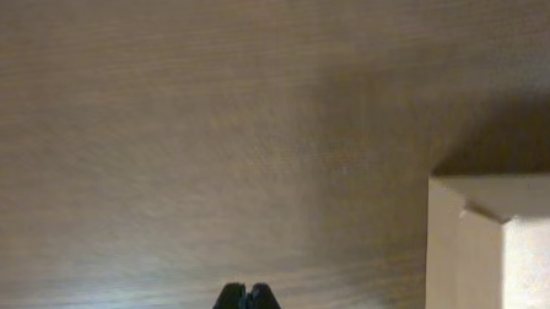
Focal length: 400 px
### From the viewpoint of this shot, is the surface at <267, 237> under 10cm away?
No

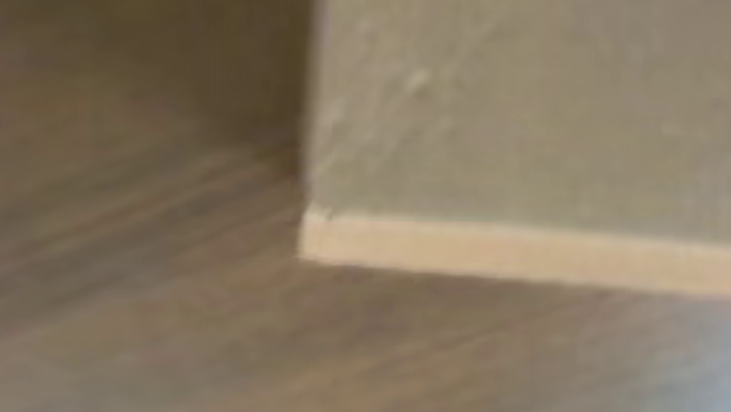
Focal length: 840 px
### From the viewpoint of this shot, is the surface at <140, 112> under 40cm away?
Yes

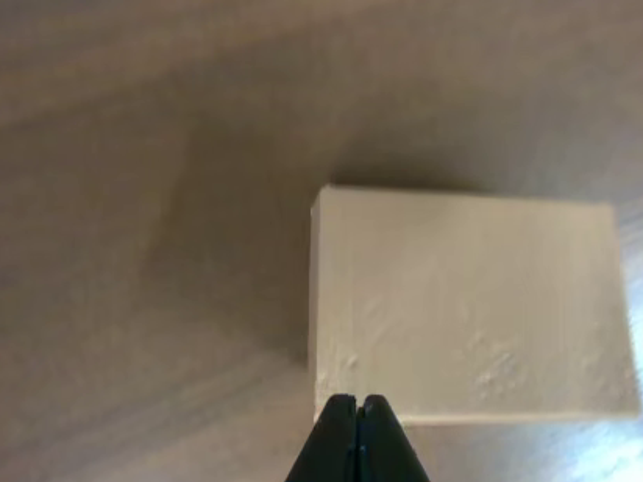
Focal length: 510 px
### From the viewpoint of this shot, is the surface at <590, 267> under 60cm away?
Yes

